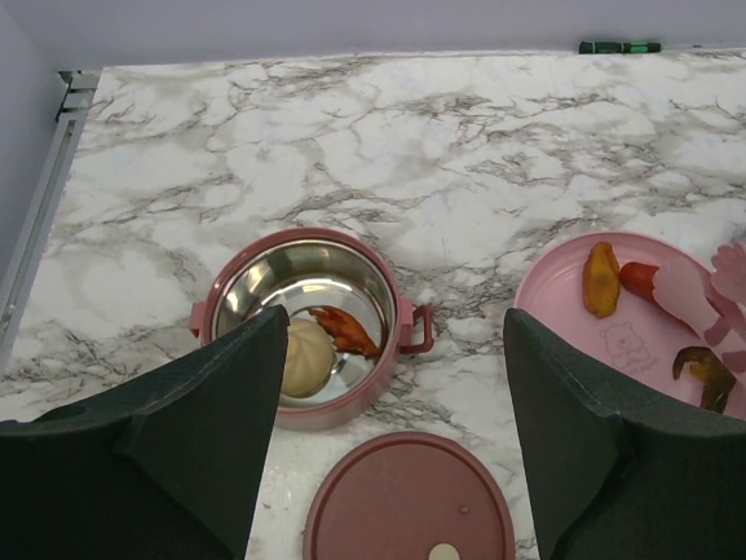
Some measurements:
**If the camera wanted to lean toward the pink plate at (639, 340), which way would it lean, left or right?**
right

**Suppose the pink plate at (639, 340) moved straight down the image without any sideways drift. Would it end up in the right half of the frame?**
yes

